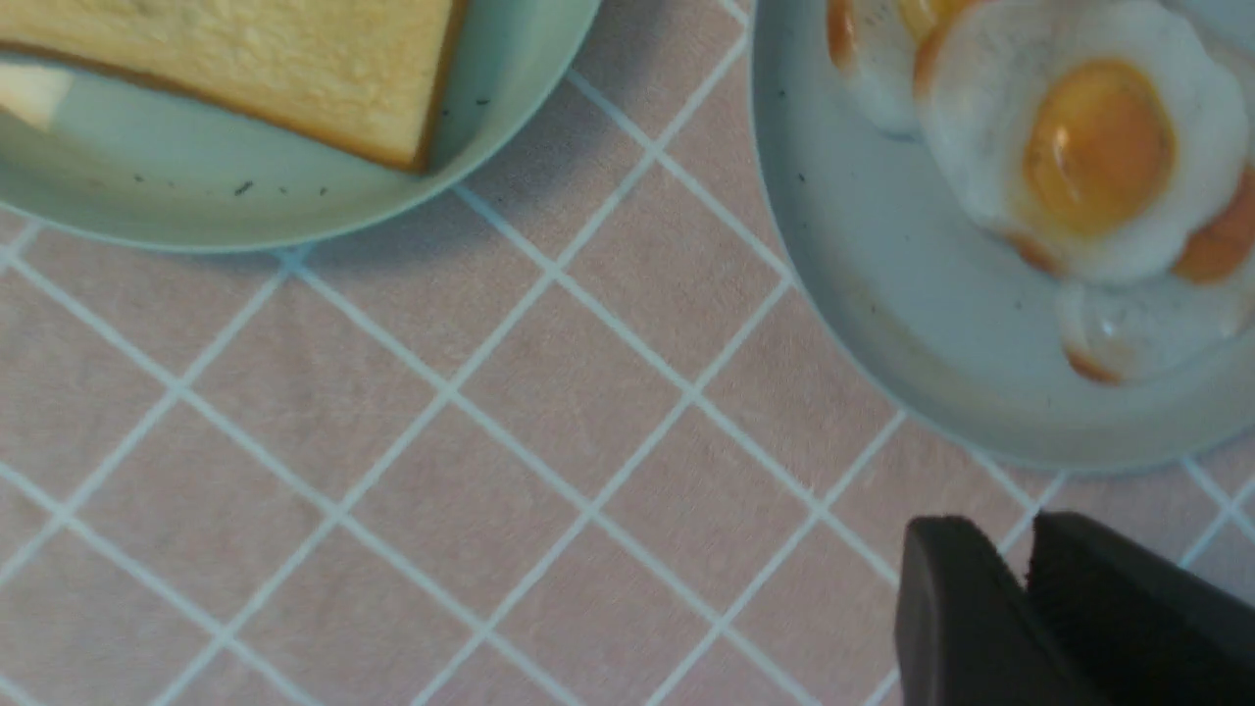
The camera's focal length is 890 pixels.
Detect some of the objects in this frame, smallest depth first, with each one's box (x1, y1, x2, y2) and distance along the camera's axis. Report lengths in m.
- toasted bread slice: [0, 0, 469, 172]; 0.197 m
- light green plate: [0, 0, 600, 252]; 0.205 m
- fried egg: [827, 0, 976, 135]; 0.232 m
- fried egg: [914, 0, 1251, 285]; 0.234 m
- light green plate: [752, 0, 1255, 473]; 0.247 m
- fried egg: [1056, 42, 1255, 384]; 0.252 m

